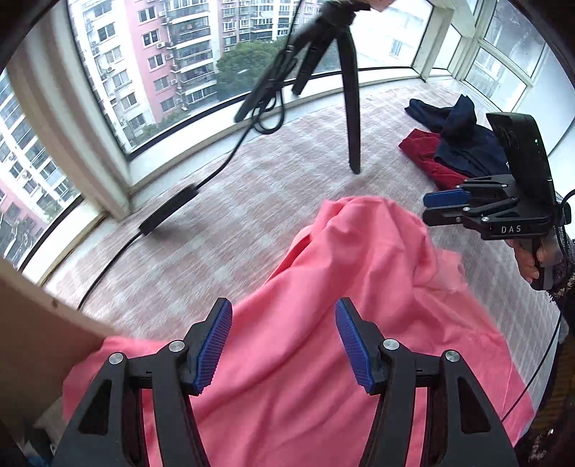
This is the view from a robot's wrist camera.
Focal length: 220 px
Please determine whether pixel <240, 337> is closer to the camera than pixel <380, 141>. Write 1 for yes and 0 for no.
1
Please determine whether pixel <240, 420> is closer to the camera than pixel <228, 260>. Write 1 for yes and 0 for no.
1
Please determine whether pixel <142, 265> is closer to the camera than pixel <295, 302>. Write 1 for yes and 0 for no.
0
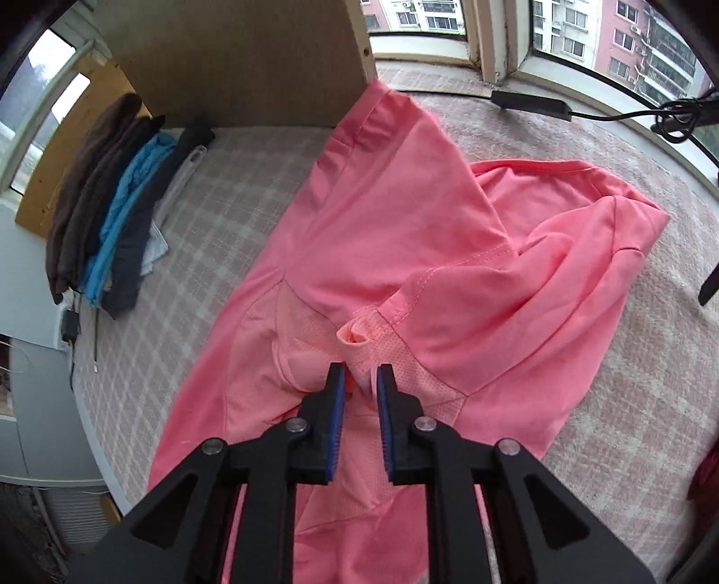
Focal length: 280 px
Please determine whether pixel <166, 254> is closer to the camera than pixel <236, 318>. Write 1 for yes and 0 for no.
0
Please determine whether pixel <357, 88> is closer to the camera than pixel <128, 257>. Write 1 for yes and 0 for no.
1
Please determine whether pixel <286, 140> is closer to the camera than pixel <469, 257>. Write 1 for yes and 0 for no.
0
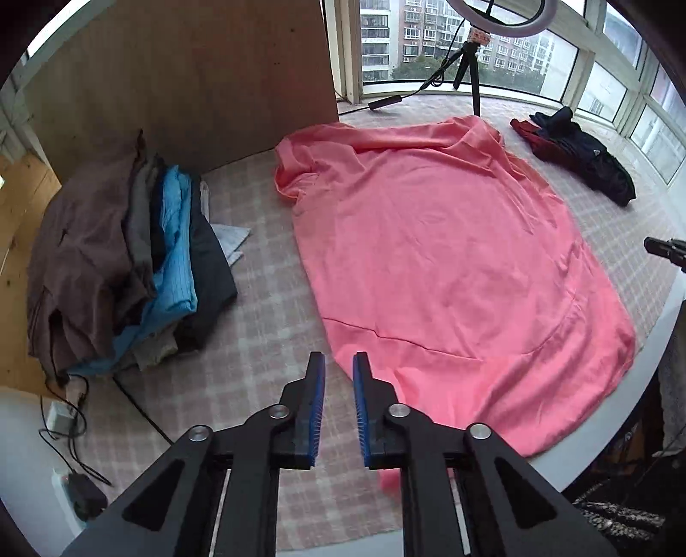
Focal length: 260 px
Please determine whether pixel <227, 417> is closer to the camera than pixel <138, 285>. Write 1 for yes and 0 for no.
0
Please determine whether pixel <166, 293> is closer to the camera than pixel <401, 235>. Write 1 for yes and 0 for no.
1
